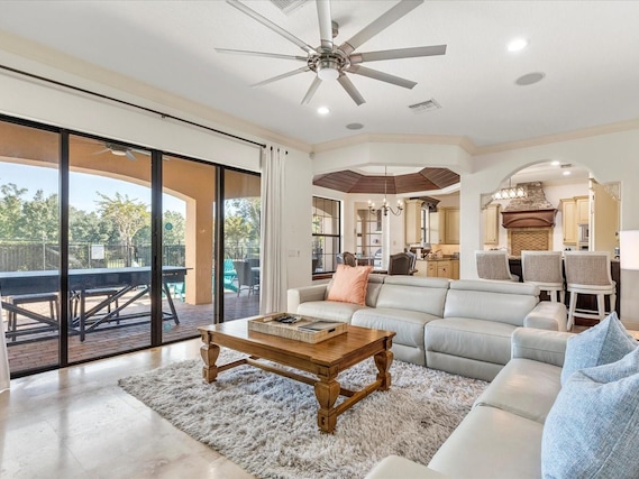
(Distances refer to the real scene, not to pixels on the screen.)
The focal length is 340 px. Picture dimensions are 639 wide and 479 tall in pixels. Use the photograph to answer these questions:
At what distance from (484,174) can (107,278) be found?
5525 mm

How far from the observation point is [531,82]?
3.44 metres

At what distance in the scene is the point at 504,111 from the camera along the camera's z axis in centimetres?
417

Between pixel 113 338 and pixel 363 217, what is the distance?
635 cm

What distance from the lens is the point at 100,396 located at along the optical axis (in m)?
2.64

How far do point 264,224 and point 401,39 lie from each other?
2.96 m

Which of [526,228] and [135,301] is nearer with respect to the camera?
[135,301]

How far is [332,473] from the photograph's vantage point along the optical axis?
5.72 ft

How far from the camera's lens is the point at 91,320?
3681mm

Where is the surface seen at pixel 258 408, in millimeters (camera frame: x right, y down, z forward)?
(-423, 1184, 2409)

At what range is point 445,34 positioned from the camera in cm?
268

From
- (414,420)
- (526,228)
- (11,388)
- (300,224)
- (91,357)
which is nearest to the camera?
(414,420)

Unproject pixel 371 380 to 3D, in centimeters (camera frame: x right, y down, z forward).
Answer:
(43, 119, 288)

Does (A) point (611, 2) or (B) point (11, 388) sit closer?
(A) point (611, 2)

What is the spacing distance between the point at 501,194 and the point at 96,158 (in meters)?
7.78

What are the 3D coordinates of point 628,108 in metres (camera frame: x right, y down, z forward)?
(3.64, -1.55, 4.00)

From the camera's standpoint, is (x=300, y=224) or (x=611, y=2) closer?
(x=611, y=2)

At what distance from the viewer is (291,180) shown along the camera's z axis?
5488mm

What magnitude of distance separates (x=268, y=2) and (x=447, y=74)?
1.84 meters

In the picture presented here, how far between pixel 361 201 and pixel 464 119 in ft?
14.1

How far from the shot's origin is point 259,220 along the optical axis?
5.11 meters

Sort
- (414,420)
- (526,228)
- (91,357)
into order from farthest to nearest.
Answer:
(526,228) > (91,357) > (414,420)

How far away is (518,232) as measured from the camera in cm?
855
